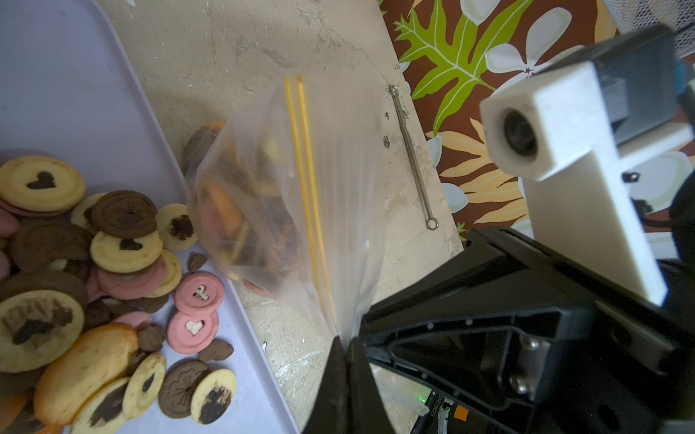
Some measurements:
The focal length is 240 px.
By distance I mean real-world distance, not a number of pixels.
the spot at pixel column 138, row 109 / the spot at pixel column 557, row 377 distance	278 millimeters
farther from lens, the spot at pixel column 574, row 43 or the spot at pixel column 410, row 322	The spot at pixel column 574, row 43
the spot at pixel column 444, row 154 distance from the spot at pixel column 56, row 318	574 millimeters
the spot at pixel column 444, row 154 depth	536 millimeters
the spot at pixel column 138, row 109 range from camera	174 millimeters
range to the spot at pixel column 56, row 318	111 millimeters
